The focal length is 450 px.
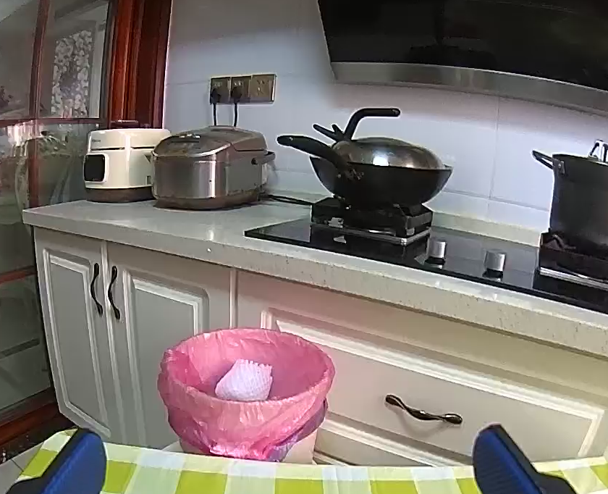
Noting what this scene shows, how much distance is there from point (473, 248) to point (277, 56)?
0.865 metres

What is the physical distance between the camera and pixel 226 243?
0.763 m

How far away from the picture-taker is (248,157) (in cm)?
119.0

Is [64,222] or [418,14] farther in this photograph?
[64,222]

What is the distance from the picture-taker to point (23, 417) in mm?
1271

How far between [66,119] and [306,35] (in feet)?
2.815

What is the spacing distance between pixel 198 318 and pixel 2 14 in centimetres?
117.9

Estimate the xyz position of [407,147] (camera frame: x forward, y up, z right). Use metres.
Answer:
(0.883, 0.206, 0.209)

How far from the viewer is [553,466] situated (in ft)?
1.634

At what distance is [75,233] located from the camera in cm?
99.9

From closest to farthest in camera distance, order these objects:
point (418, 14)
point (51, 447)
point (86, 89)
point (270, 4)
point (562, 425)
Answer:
point (51, 447) < point (562, 425) < point (418, 14) < point (270, 4) < point (86, 89)

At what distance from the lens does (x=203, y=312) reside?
2.798 ft

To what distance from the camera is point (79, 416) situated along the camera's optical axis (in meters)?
1.212

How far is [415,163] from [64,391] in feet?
4.028

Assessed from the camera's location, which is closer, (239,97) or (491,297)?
(491,297)

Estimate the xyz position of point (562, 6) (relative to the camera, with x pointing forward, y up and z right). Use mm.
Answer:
(746, 538, 551)

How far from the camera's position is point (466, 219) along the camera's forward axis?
112.5 centimetres
